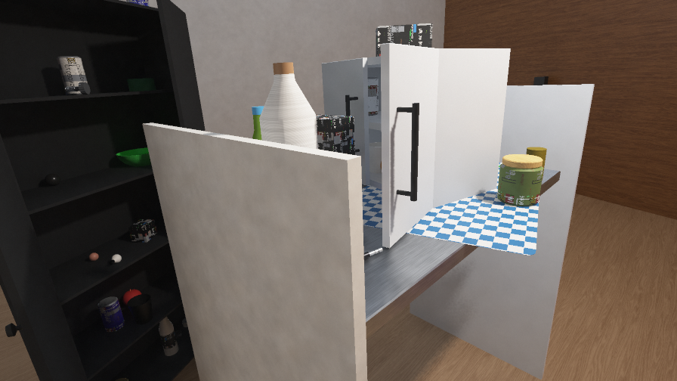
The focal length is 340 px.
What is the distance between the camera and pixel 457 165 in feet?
2.529

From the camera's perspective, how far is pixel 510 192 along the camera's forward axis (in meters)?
0.746

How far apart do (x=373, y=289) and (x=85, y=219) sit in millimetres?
1346

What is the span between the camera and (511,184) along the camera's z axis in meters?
0.739

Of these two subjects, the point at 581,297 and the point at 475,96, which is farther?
the point at 581,297

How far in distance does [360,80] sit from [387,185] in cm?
40.6

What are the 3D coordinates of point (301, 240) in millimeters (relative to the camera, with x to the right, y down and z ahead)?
(-45, 61, 421)

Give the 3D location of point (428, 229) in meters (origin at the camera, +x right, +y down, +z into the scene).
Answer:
(0.173, 0.075, 0.661)

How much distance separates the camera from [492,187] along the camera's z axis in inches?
33.77

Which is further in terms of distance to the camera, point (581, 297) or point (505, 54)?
point (581, 297)

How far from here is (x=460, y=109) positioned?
732 mm

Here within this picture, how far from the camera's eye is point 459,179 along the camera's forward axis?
2.582 ft

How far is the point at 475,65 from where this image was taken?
0.723 m

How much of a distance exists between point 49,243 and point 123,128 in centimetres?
53.1

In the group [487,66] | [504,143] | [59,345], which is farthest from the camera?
[504,143]

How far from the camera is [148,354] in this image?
1609mm

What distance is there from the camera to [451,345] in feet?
5.198

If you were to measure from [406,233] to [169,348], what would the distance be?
4.794ft

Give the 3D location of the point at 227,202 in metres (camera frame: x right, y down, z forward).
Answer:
(-0.176, 0.019, 0.546)

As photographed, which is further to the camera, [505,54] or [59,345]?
[59,345]

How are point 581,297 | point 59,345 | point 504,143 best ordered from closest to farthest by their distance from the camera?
1. point 59,345
2. point 504,143
3. point 581,297

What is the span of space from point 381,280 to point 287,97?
301 mm

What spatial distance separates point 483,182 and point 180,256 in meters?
0.748
